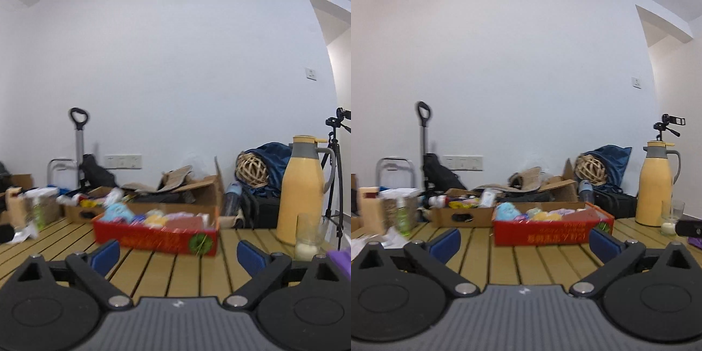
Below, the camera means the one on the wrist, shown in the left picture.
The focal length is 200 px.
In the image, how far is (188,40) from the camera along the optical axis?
44.73 inches

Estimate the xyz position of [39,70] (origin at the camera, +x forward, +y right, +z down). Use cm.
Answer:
(126.2, -116.1, -93.9)

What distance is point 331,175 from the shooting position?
0.417 m

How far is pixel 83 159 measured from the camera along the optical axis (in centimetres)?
105.9

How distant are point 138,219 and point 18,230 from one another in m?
0.446

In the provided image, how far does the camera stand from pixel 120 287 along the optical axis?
31.7cm

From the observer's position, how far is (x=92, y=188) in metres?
1.041

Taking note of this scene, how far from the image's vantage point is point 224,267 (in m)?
0.391

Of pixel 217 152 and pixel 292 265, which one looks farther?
pixel 217 152

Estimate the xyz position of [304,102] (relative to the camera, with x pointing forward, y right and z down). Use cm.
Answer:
(108.5, 85.4, -51.3)

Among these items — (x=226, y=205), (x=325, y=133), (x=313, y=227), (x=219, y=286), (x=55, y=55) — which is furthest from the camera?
(x=55, y=55)

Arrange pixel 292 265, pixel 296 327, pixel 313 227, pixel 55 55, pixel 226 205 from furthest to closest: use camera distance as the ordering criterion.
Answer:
1. pixel 55 55
2. pixel 226 205
3. pixel 313 227
4. pixel 292 265
5. pixel 296 327

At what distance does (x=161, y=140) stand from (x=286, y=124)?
0.803 meters

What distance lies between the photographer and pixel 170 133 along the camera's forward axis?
1209 mm

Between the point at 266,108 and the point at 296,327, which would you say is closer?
the point at 296,327

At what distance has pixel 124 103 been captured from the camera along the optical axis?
1.223m

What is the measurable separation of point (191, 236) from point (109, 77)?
1227 millimetres

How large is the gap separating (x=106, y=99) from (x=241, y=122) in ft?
2.912

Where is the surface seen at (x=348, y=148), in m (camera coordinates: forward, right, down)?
(1.589, 1.881, -0.360)

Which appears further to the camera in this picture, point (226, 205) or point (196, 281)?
point (226, 205)

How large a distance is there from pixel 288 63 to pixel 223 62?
0.463 metres

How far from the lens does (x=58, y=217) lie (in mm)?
703

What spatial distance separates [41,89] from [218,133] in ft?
4.736
